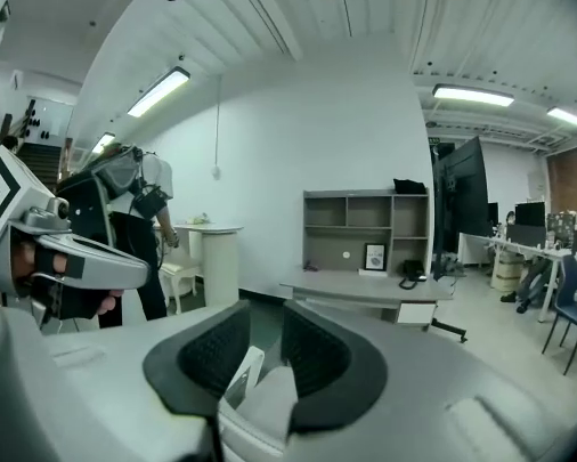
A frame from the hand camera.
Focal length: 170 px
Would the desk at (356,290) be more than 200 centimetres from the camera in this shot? Nope.
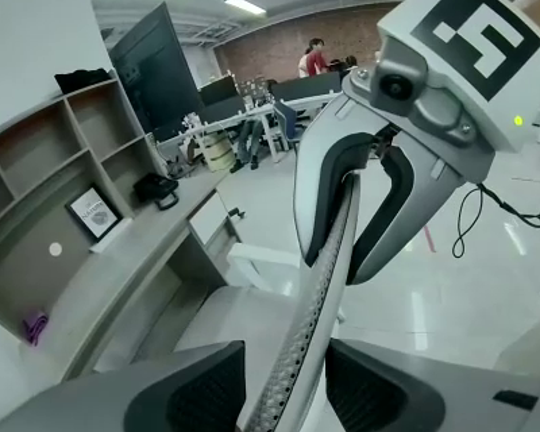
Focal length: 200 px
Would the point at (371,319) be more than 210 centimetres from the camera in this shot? Nope.
